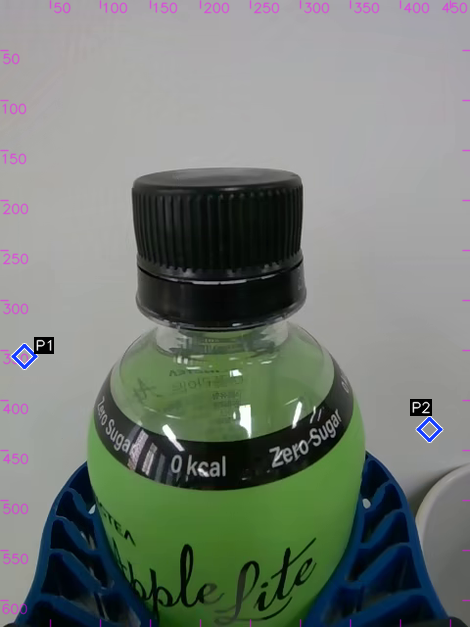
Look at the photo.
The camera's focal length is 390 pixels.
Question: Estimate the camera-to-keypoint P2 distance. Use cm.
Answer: 26.9 centimeters

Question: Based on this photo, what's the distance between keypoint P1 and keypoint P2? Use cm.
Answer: 26.3 centimeters

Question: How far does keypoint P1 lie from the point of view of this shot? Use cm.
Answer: 20.0 centimeters

